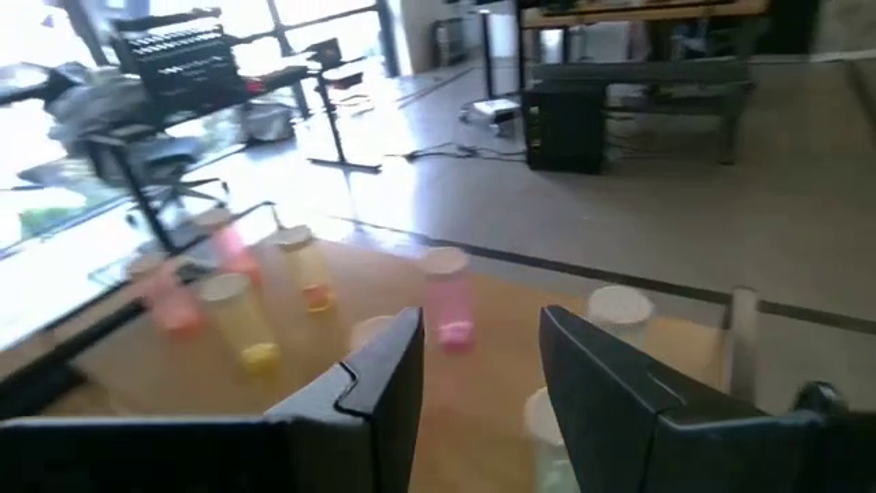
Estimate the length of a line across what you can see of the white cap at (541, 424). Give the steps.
Physical span ≈ 1.9 cm
Edge pixels: (532, 395), (548, 444)
Apparent span = √((548 - 532)² + (444 - 395)²) = 52 px
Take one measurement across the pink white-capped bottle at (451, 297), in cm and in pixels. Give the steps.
Physical span ≈ 2.7 cm
Edge pixels: (426, 300), (471, 296)
Apparent span = √((471 - 426)² + (300 - 296)²) = 45 px
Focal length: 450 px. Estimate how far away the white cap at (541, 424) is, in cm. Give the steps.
Distance from the camera = focal length × physical span / apparent span = 450 × 1.9 / 52 = 16.4 cm
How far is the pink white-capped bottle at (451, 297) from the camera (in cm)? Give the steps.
Distance from the camera = focal length × physical span / apparent span = 450 × 2.7 / 45 = 27.0 cm
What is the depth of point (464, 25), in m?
5.411
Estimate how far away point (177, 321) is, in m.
0.324
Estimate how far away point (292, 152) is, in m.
3.699
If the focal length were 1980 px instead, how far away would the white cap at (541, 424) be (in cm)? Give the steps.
Distance from the camera = focal length × physical span / apparent span = 1980 × 1.9 / 52 = 72.3 cm
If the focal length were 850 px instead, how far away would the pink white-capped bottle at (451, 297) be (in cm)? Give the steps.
Distance from the camera = focal length × physical span / apparent span = 850 × 2.7 / 45 = 51.0 cm
